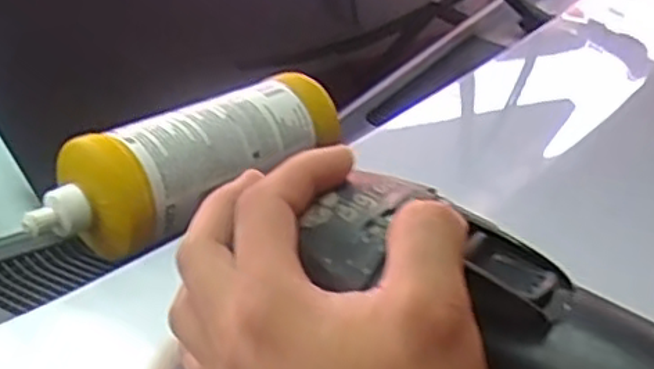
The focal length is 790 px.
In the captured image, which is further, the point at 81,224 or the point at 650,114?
the point at 650,114

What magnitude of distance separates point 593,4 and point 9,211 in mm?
1411

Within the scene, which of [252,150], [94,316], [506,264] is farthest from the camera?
[252,150]

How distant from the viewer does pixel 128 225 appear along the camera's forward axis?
0.50 m

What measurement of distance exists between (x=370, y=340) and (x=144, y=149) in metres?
0.31

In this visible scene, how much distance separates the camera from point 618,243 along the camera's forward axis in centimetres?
176.3

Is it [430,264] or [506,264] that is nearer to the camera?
[430,264]

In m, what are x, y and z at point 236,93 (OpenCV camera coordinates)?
(-0.067, -0.067, 0.583)

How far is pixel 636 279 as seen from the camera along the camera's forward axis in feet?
6.04

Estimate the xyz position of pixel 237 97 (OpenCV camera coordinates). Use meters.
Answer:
(-0.066, -0.064, 0.579)

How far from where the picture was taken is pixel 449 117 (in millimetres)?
1241

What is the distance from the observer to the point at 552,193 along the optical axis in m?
1.60

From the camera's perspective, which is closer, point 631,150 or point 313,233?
point 313,233

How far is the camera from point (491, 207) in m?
1.52

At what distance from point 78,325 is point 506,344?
0.823 feet

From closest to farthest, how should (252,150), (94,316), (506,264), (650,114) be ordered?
(506,264) < (94,316) < (252,150) < (650,114)

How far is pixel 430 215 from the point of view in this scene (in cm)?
24.6

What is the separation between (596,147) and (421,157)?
0.41 meters

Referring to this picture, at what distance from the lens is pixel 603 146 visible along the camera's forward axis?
1.52 m

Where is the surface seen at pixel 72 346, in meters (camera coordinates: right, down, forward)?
(-0.132, 0.084, 0.410)

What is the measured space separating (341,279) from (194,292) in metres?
0.06

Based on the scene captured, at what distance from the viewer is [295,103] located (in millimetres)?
593

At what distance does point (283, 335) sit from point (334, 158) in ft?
0.25
